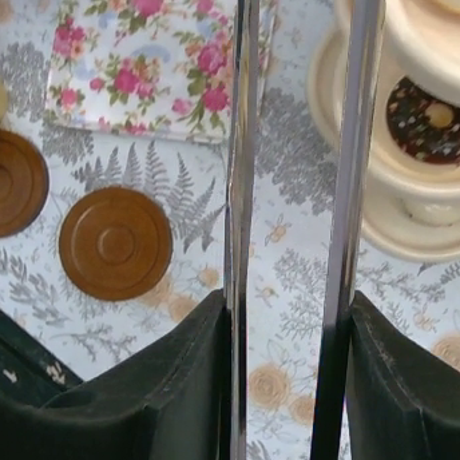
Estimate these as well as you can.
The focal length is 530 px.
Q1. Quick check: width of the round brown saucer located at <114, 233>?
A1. roughly 11.0 cm

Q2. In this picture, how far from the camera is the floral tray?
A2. roughly 51.5 cm

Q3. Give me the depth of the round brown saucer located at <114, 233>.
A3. roughly 50.2 cm

